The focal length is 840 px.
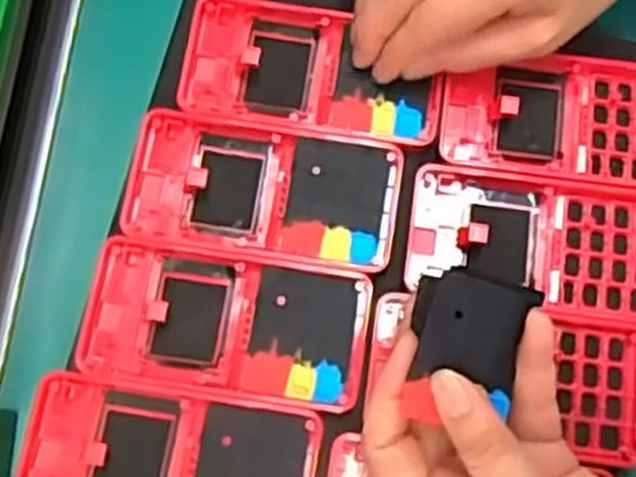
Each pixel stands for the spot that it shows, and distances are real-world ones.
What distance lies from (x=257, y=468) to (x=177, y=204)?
0.12 metres

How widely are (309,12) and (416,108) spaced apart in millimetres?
72

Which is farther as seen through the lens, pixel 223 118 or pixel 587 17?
pixel 223 118

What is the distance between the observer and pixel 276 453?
0.37 metres

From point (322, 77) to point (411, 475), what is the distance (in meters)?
0.20

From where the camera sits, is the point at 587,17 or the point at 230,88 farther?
the point at 230,88

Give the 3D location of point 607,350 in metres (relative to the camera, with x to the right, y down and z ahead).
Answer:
(0.131, 0.051, 0.376)

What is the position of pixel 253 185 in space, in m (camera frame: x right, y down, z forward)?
(-0.030, -0.025, 0.404)

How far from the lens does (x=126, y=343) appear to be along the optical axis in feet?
1.27

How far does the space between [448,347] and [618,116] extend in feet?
0.56

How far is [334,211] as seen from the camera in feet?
1.28

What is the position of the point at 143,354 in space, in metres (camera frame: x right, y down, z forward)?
(-0.077, 0.051, 0.384)

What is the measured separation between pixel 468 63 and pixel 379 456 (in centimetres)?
17.7

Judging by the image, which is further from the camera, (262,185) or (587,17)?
(262,185)

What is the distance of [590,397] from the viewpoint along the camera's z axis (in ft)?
1.23

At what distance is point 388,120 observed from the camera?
1.307ft

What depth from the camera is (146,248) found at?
15.25 inches

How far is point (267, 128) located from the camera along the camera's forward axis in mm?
397

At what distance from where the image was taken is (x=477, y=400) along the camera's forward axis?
301mm

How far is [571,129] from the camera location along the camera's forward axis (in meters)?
0.40
